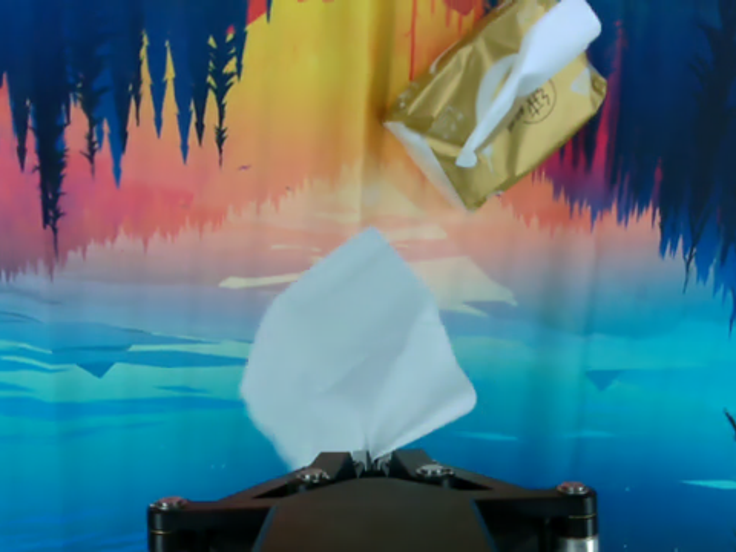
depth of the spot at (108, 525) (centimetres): 52.9
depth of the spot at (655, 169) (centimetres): 54.5
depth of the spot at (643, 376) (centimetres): 58.6
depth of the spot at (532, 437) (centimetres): 58.0
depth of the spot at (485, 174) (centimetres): 46.3
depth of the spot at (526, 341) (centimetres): 56.0
